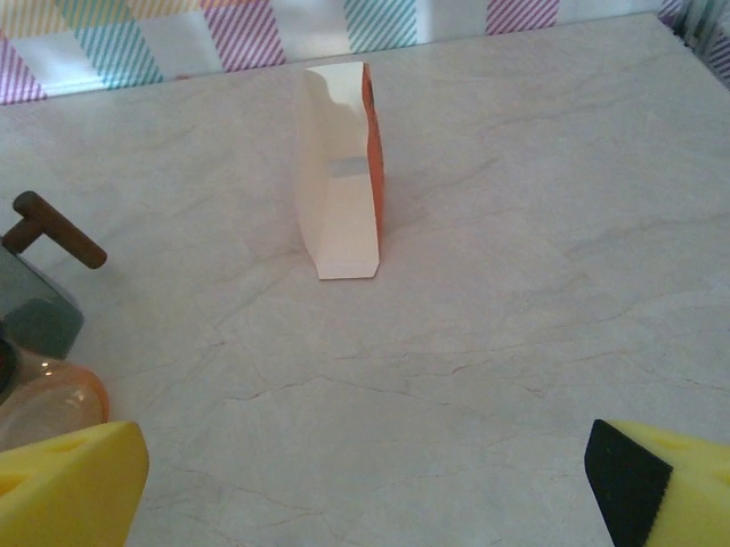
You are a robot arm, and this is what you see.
Prompt: Now find how far the surface at (69,278) is from the surface at (98,474).
A) 39.3 cm B) 25.7 cm C) 16.8 cm D) 60.2 cm
Response: A

Prompt: Find the distance between the surface at (538,270) and the surface at (79,426).
A) 70.0 cm B) 17.8 cm C) 35.3 cm D) 9.0 cm
Response: C

Prompt: Report the point-to-point distance between the surface at (366,309) and the surface at (630,348).
A) 12.2 cm B) 18.2 cm C) 8.2 cm D) 5.5 cm
Response: B

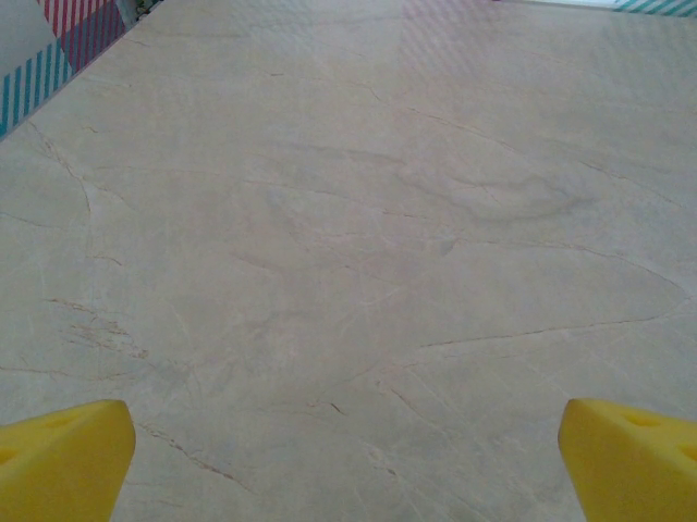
Prompt: Now find how far the surface at (257,63) is from the surface at (224,477).
A) 12.4 cm B) 26.3 cm
Response: B

Prompt: Find the distance between the surface at (40,188) and the surface at (621,333).
A) 16.6 cm B) 28.0 cm C) 47.3 cm
Response: B

Prompt: Report the point-to-point distance between the surface at (196,91) and the surface at (147,249).
A) 13.2 cm B) 7.1 cm C) 3.9 cm D) 24.3 cm
Response: A

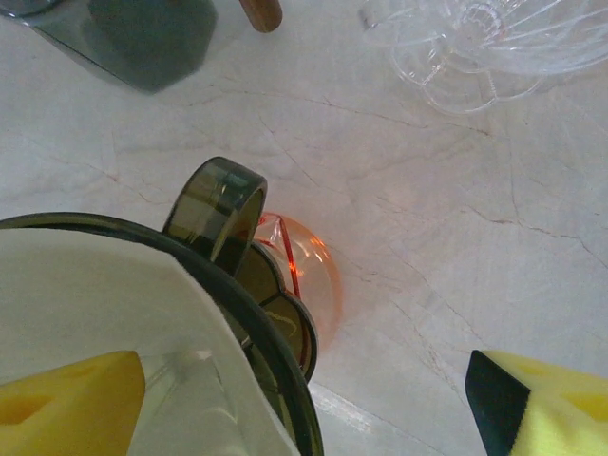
Prompt: Now find how far the surface at (432,90) is from the surface at (146,282).
A) 13.3 cm B) 33.9 cm C) 21.2 cm
Response: C

Prompt: Find the distance between the surface at (500,97) and the surface at (328,390).
A) 45.1 cm B) 21.0 cm
Response: B

Prompt: Report the point-to-point distance between the surface at (139,42) and the surface at (473,301).
A) 26.9 cm B) 41.7 cm
Response: A

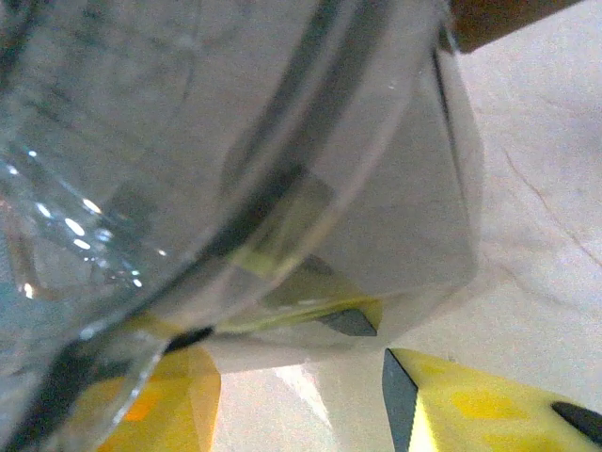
Prompt: Now find how far the surface at (455,205) is from the surface at (451,149).
A) 3.1 cm B) 1.7 cm
Response: B

Prompt: Find the distance between the surface at (506,287) and the surface at (186,274).
A) 23.5 cm B) 10.8 cm C) 4.9 cm D) 2.3 cm
Response: B

Prompt: Report the point-to-point distance between the surface at (251,176) and the surface at (445,43).
A) 3.5 cm B) 7.6 cm
Response: B

